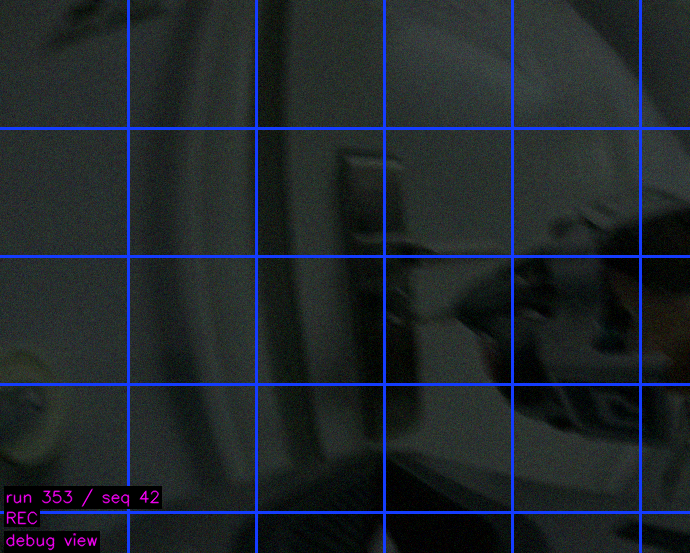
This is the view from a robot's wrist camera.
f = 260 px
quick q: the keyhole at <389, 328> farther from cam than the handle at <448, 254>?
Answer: Yes
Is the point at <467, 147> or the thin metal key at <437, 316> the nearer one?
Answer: The thin metal key at <437, 316>
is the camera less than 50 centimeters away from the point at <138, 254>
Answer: Yes
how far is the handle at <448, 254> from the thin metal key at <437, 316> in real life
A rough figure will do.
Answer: 6 centimeters
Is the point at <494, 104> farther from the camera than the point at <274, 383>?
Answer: Yes
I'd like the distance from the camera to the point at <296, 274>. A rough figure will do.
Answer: 26 centimeters
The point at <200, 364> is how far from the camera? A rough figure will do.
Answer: 24 centimeters
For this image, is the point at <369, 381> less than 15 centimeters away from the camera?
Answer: No
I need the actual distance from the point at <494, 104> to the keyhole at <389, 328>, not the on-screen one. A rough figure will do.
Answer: 41 centimeters
